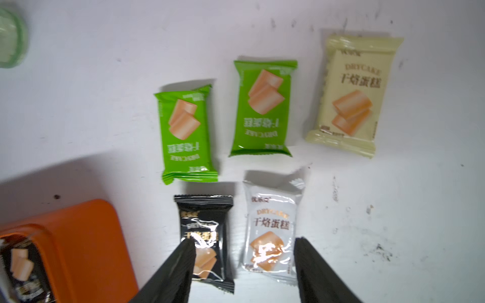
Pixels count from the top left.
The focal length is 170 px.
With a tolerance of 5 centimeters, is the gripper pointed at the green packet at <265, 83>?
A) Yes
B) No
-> B
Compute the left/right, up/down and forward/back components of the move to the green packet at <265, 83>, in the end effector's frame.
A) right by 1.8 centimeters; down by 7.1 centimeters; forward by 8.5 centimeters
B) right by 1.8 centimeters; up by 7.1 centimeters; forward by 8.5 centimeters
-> B
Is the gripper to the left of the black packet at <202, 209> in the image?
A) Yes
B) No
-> B
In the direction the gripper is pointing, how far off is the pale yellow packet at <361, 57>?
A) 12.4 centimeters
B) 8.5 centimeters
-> B
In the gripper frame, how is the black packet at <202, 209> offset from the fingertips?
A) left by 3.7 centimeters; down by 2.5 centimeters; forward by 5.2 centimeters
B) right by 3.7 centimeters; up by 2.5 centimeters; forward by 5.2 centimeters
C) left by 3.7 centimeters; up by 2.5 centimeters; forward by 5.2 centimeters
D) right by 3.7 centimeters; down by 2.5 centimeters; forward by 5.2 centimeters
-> A
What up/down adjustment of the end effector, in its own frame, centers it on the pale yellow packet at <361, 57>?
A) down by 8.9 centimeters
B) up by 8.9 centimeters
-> B
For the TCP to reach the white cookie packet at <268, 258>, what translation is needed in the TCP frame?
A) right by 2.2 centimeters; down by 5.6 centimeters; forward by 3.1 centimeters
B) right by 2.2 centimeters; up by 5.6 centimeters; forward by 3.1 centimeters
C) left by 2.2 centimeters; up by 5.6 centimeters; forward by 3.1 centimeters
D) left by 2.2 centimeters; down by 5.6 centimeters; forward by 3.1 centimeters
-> A
